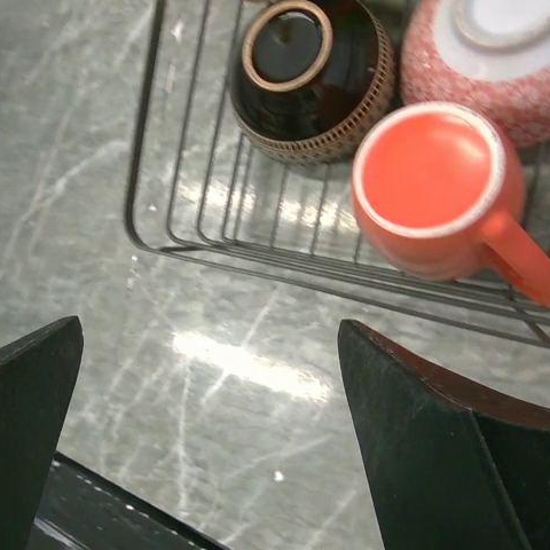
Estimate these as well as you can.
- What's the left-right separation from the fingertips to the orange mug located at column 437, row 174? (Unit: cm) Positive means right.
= 9.2
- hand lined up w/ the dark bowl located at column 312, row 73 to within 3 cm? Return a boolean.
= False
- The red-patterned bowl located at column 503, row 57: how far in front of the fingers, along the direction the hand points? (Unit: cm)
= 14.0
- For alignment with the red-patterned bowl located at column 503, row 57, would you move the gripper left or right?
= right
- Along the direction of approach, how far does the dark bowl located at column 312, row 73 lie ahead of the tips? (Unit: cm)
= 16.6
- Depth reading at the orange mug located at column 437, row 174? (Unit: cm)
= 18.2
